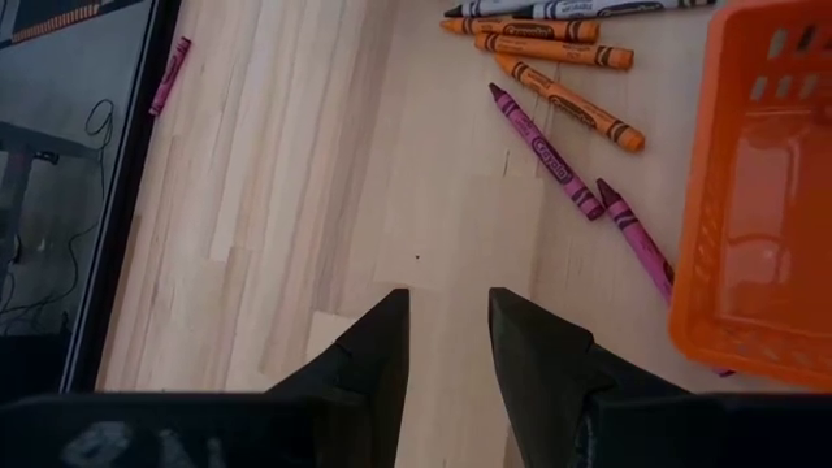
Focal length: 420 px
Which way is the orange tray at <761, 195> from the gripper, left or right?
right
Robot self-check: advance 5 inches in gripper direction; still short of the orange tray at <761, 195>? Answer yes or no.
no
